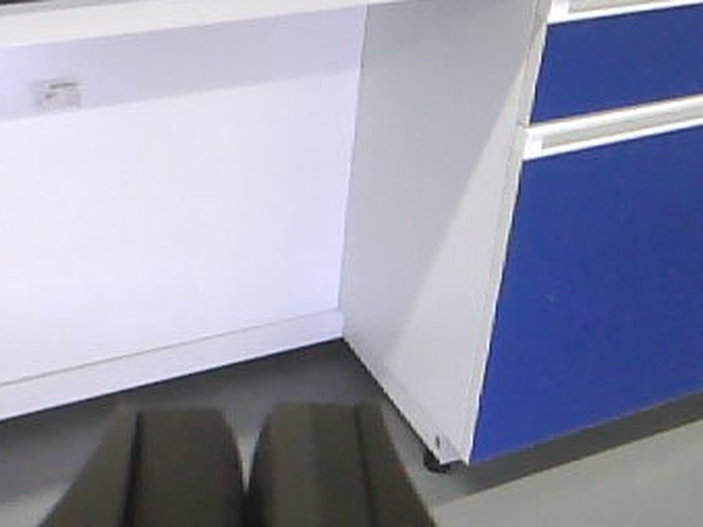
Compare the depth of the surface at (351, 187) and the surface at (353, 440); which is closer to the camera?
The surface at (353, 440).

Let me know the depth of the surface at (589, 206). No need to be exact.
Roughly 1.2 m.

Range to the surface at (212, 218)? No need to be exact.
Roughly 1.4 m.

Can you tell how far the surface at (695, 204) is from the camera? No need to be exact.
Roughly 1.3 m.

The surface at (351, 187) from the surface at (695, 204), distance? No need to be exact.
Roughly 0.4 m.

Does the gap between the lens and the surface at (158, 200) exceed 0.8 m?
Yes.

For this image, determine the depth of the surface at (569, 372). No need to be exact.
Roughly 1.3 m.

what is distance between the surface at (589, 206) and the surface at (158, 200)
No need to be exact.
Roughly 0.5 m.

